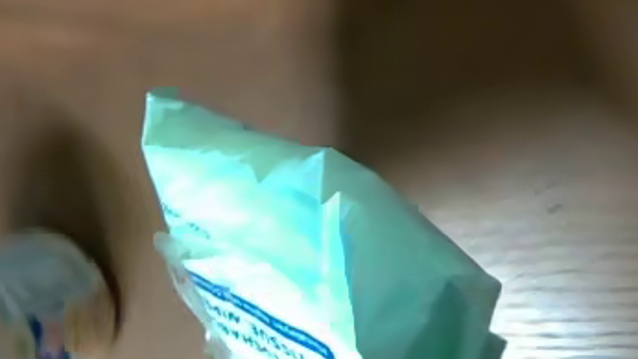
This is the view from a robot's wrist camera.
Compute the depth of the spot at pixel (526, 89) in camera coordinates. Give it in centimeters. 16.7 centimeters
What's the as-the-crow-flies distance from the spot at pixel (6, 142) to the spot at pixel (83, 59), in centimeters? 5.9 centimeters
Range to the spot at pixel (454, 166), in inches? 7.2 inches
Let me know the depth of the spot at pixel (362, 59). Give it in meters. 0.187 meters
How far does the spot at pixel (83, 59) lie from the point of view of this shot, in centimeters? 23.9 centimeters
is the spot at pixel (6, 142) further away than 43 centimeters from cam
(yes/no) no
